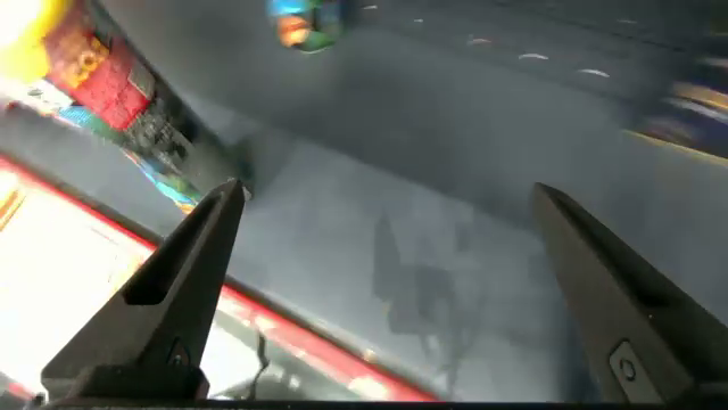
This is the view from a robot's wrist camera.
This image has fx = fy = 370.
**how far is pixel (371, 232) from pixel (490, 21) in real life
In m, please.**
About 0.232 meters.

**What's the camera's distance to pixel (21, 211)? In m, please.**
About 0.403 meters.

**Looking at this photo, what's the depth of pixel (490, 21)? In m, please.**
About 0.352 meters.

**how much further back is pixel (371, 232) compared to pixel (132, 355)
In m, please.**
About 0.264 meters.

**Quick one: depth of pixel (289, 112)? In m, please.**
About 0.387 meters.

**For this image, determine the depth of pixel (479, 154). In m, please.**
About 0.352 meters.

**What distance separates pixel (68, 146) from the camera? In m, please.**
About 0.400 meters.

